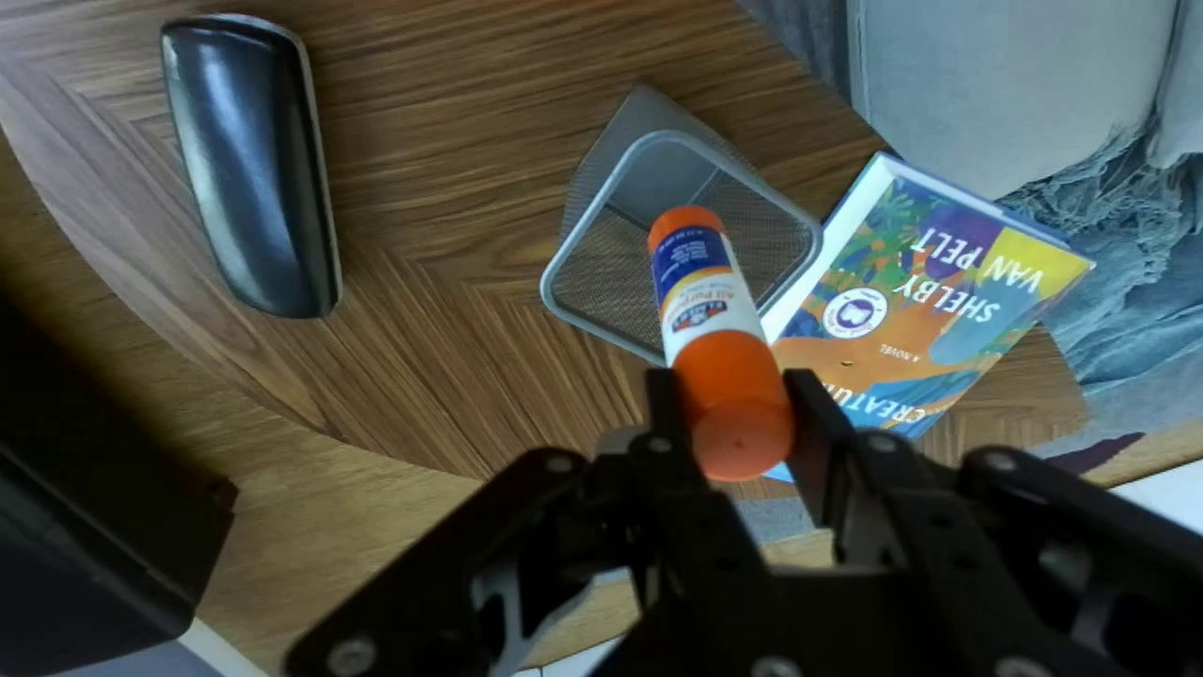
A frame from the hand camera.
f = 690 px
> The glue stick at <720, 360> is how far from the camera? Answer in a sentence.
The glue stick at <720, 360> sits 16.3 centimetres from the camera.
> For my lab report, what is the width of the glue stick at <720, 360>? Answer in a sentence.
The span of the glue stick at <720, 360> from edge to edge is 2.5 centimetres.
